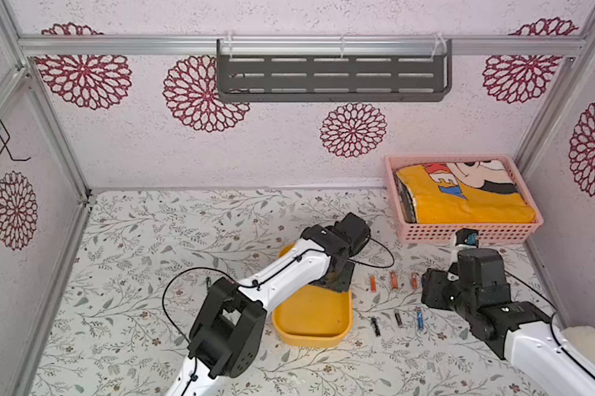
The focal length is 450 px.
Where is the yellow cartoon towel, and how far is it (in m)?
(466, 192), 1.132 m
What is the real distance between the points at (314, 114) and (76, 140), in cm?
61.0
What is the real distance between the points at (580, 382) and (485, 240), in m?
0.659
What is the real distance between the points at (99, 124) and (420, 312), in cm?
88.9
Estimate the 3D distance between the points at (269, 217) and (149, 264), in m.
0.325
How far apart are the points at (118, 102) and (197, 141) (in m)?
0.210
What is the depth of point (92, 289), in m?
1.045
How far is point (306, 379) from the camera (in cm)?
90.4
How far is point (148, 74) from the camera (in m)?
1.022
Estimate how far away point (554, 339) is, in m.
0.562
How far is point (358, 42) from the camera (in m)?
0.946
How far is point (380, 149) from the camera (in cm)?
120.1
